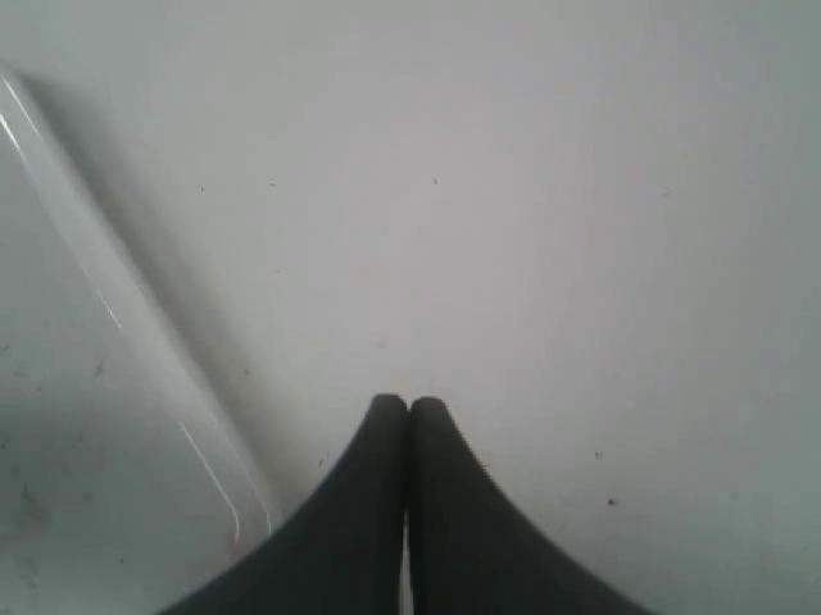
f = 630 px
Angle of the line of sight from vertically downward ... 15 degrees
